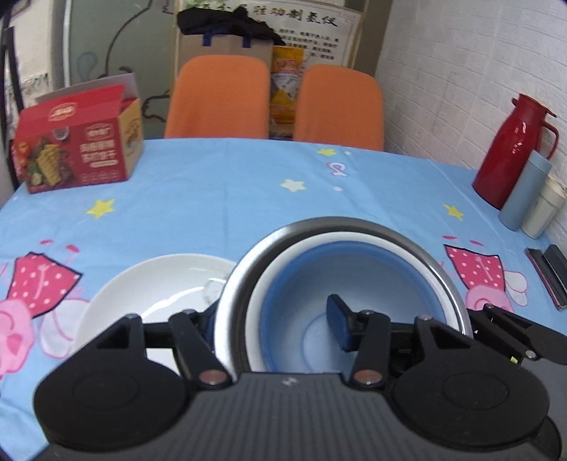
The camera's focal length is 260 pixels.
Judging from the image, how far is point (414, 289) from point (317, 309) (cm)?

About 5.9 centimetres.

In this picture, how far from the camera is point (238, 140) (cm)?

About 50.2 centimetres.

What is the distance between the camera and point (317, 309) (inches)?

About 5.9 inches.

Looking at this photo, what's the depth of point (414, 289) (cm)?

About 14.2 centimetres.

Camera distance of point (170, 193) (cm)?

About 34.6 centimetres.

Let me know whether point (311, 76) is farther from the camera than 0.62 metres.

Yes.

